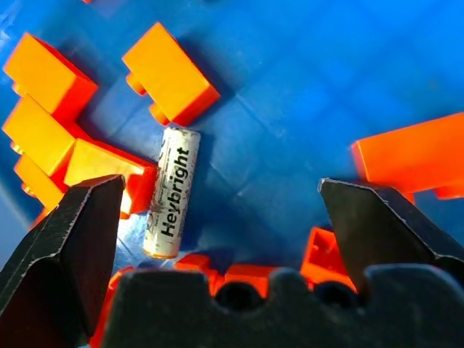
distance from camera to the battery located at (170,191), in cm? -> It's 11.3cm away.
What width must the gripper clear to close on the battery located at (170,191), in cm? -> 1.3cm wide.
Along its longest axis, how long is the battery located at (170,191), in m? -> around 0.046m
